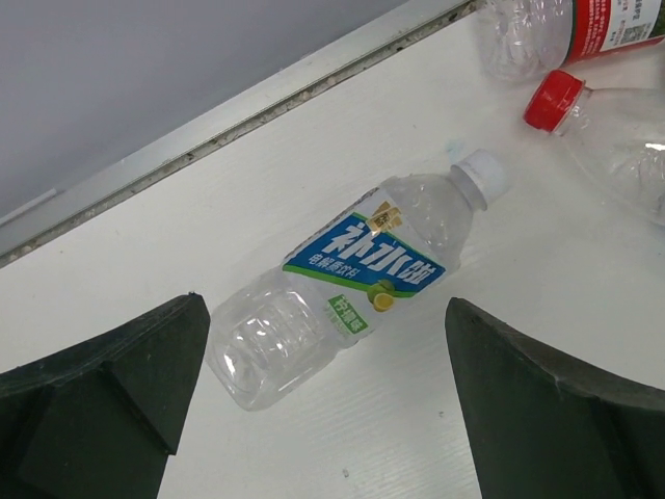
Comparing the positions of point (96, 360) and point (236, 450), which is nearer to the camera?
point (96, 360)

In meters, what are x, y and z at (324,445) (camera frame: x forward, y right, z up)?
(0.303, -0.005, -0.133)

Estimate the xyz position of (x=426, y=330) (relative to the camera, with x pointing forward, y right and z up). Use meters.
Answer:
(0.294, 0.062, -0.053)

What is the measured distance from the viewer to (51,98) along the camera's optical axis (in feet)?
0.843

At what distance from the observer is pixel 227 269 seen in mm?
318

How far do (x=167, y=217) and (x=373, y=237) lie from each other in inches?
6.63

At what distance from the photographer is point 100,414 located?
86 millimetres

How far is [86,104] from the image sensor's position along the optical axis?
0.274 metres

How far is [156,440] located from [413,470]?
228 millimetres

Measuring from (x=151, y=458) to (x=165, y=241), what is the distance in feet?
0.785

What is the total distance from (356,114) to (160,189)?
0.496 feet

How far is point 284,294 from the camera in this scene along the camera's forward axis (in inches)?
9.63

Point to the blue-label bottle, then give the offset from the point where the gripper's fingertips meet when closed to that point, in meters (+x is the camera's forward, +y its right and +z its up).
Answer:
(339,286), offset (0.090, 0.006, -0.001)

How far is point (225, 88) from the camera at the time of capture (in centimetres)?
31.9

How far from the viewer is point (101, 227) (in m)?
0.337

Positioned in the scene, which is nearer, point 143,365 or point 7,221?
point 143,365

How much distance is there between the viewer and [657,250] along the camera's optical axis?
0.893ft

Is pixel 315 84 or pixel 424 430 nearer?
pixel 424 430
